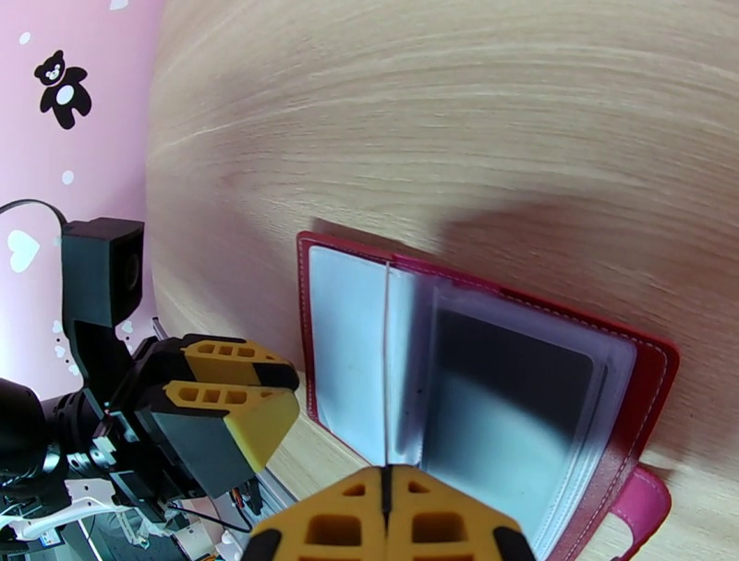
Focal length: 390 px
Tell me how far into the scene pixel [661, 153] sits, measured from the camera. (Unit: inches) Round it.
3

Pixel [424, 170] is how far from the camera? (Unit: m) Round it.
0.13

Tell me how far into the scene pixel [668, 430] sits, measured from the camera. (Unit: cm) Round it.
8

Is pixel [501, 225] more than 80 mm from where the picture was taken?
Yes.

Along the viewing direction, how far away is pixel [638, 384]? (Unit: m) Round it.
0.08

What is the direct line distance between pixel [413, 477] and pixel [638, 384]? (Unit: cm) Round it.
6

